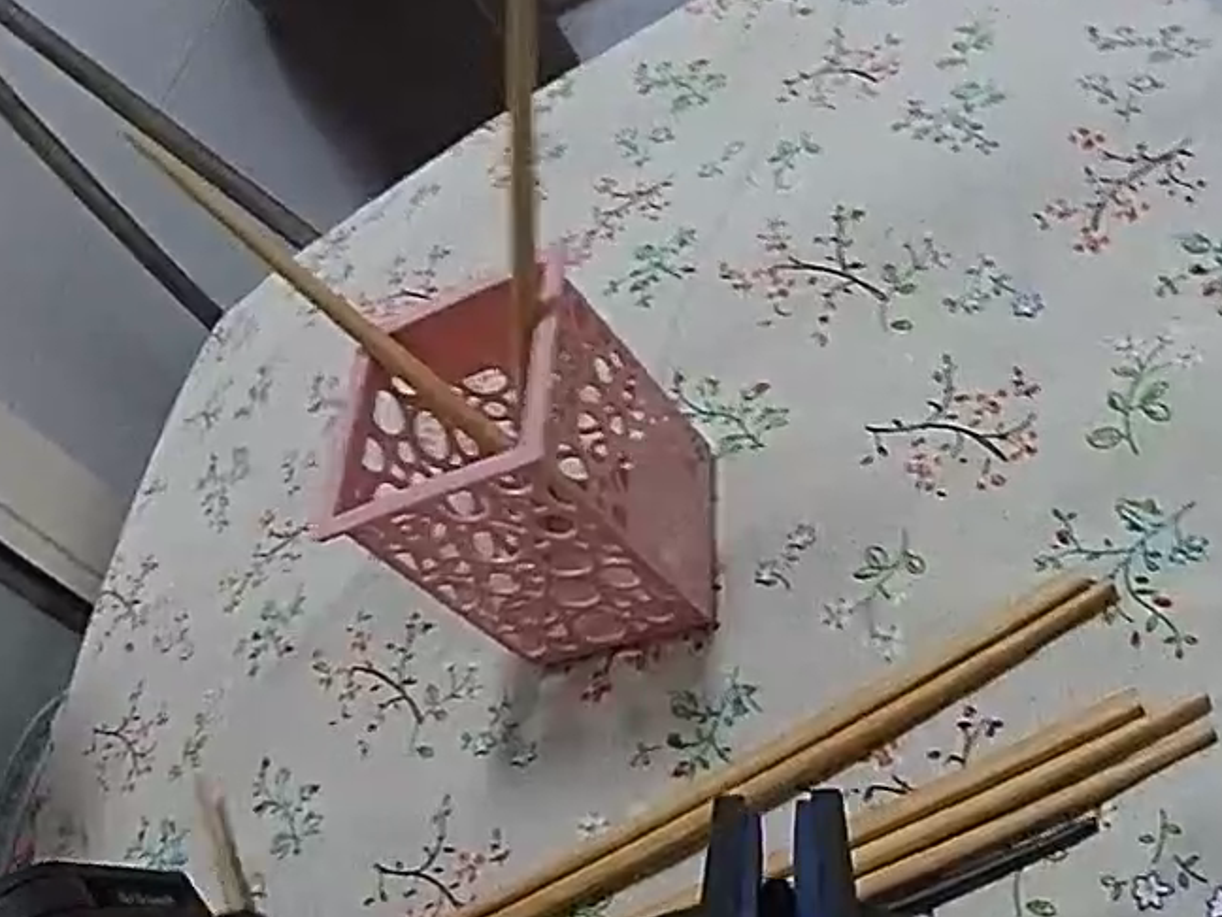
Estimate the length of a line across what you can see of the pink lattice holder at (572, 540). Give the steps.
Actual size: about 9.5 cm
Opposite edges: (461, 614), (624, 346)
Apparent size = sqrt((624 - 461)^2 + (614 - 346)^2) = 314 px
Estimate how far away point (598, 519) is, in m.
0.310
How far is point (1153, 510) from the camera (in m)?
0.306
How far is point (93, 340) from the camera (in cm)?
74.5
